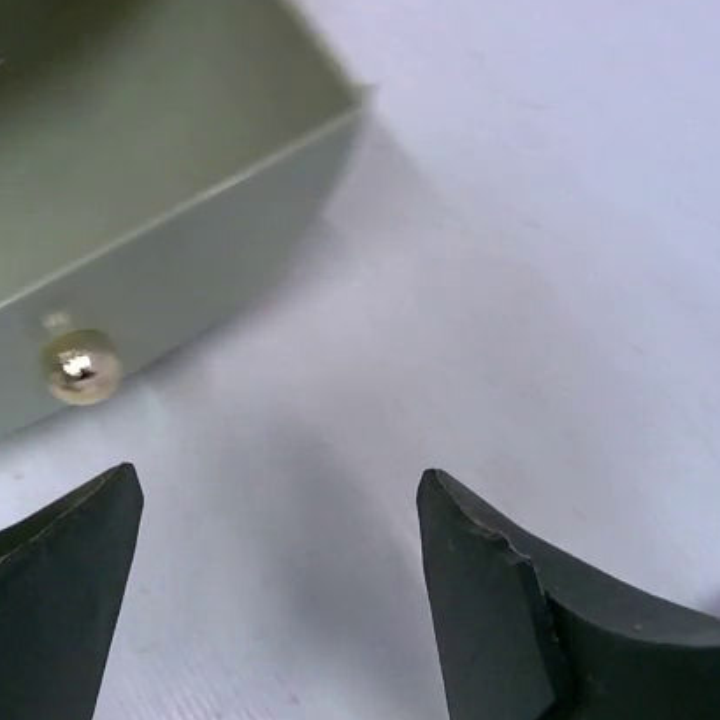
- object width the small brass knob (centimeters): 2.2
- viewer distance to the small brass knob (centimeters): 20.4
